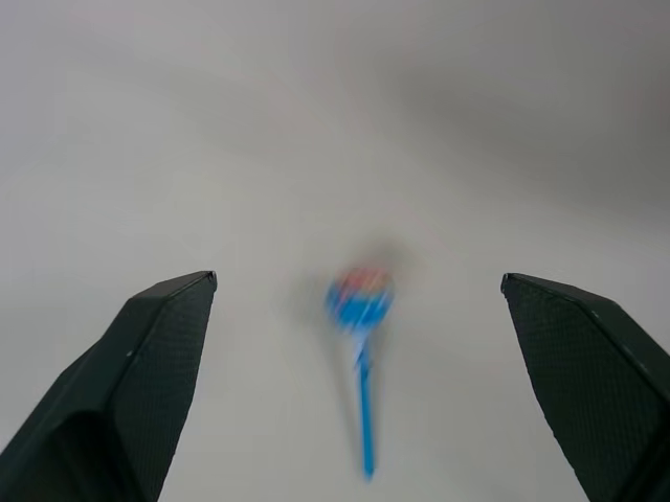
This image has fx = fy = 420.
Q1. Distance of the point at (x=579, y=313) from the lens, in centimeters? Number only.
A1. 7.2

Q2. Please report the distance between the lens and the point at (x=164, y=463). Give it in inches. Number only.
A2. 2.8

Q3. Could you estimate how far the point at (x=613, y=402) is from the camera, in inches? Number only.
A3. 2.5

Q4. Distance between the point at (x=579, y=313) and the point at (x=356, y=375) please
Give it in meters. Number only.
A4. 0.135

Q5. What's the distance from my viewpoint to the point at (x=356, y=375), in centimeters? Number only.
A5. 19.4

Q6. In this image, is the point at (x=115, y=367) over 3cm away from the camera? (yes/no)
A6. Yes.

